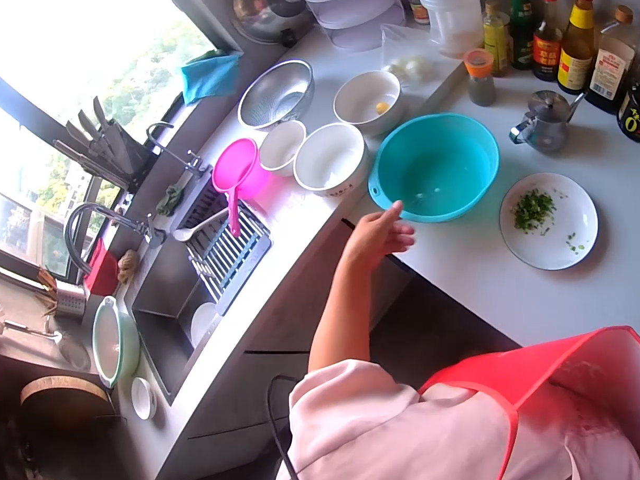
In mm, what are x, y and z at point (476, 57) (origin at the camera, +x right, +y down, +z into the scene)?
(293, -371, 515)

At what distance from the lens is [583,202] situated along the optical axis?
0.42 m

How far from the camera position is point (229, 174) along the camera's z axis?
2.375ft

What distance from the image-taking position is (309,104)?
2.566 ft

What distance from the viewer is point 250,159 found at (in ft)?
2.30

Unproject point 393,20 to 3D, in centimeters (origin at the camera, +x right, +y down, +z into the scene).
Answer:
(16.7, -61.1, 73.0)

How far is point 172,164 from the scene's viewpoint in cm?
90.3

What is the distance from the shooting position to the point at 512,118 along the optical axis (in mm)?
599

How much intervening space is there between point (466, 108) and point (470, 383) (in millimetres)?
589

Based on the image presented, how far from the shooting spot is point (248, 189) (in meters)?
0.75

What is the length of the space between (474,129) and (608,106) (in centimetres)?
34.8

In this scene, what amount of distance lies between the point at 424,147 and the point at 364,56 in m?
0.40

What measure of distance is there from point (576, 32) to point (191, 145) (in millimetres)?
1050

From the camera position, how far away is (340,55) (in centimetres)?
81.9

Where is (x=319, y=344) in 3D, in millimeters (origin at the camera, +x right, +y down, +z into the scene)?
(-5, 150, 451)

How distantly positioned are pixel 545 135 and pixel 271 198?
0.60m

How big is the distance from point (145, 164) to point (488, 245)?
0.95m

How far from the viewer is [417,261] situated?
578mm
